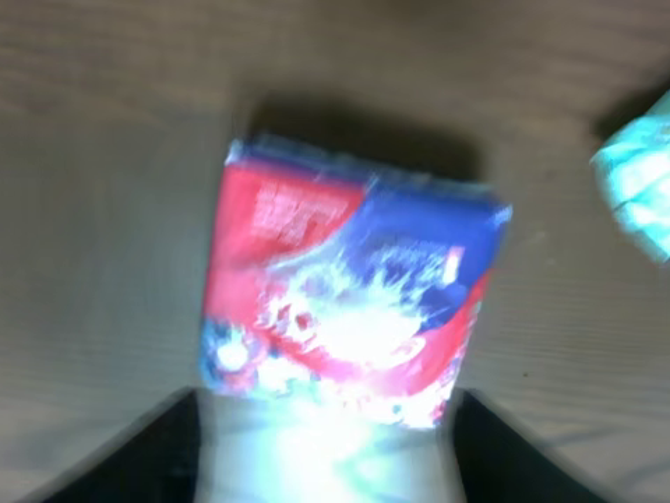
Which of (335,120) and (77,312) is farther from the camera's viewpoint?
(77,312)

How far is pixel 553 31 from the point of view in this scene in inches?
9.42

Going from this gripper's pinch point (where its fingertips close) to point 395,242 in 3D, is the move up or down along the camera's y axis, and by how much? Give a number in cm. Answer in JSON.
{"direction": "up", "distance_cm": 3.8}

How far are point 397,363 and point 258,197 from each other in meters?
0.10

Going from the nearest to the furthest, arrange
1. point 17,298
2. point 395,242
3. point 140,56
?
point 395,242
point 140,56
point 17,298

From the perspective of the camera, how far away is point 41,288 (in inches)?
10.30

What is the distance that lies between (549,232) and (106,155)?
254 mm

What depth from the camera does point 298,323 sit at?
8.26 inches

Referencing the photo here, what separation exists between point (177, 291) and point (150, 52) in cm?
13.1

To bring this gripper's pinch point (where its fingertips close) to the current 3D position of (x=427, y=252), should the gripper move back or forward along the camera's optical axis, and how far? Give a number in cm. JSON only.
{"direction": "forward", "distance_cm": 11.0}

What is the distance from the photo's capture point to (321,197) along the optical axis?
201 mm

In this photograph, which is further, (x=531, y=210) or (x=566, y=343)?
(x=566, y=343)

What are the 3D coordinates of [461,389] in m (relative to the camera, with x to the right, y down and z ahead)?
(0.080, 0.088, 0.290)

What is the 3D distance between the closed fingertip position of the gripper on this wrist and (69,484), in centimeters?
4.9

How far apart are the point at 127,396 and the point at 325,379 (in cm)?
14.4

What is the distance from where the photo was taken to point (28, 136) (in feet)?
0.79

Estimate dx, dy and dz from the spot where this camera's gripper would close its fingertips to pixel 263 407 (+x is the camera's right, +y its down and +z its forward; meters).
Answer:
(-0.043, 0.065, 0.192)

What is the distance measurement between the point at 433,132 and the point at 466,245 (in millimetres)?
76

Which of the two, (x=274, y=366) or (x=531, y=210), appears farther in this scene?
(x=531, y=210)

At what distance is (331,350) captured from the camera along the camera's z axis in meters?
0.21

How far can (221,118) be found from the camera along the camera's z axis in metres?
0.24

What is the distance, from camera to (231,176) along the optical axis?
0.659 ft

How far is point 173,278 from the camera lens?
0.865 ft

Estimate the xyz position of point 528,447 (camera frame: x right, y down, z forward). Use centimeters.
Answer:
(2.9, 3.0, 6.9)

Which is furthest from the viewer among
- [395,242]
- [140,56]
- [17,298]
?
[17,298]

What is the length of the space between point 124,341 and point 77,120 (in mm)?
130

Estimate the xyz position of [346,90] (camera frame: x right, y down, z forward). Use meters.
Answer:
(0.006, -0.086, 0.242)
